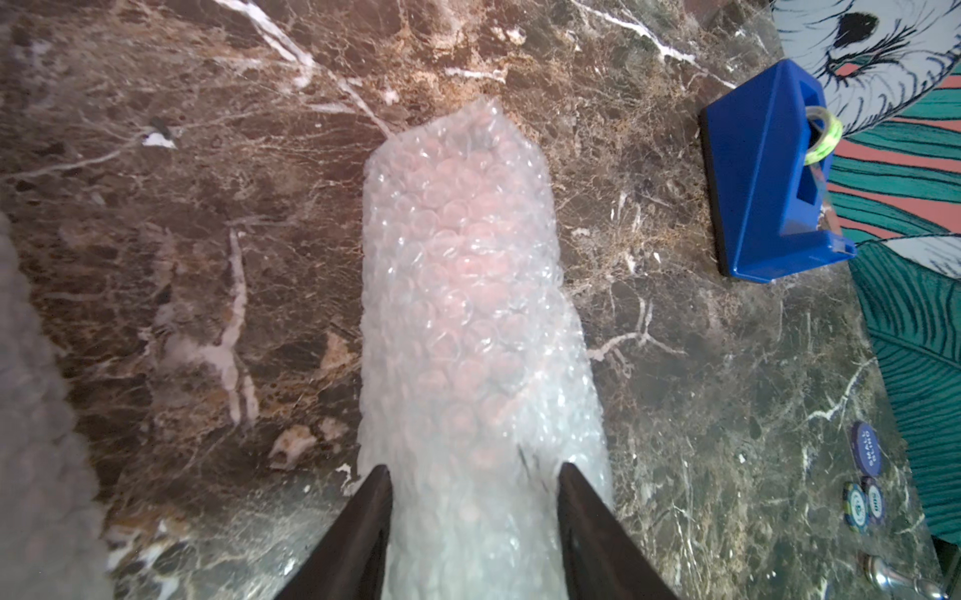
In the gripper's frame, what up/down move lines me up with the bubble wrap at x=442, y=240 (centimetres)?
5.3 centimetres up
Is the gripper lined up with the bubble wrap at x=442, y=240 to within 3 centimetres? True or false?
false
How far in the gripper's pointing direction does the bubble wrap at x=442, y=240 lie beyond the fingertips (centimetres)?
4.2 centimetres
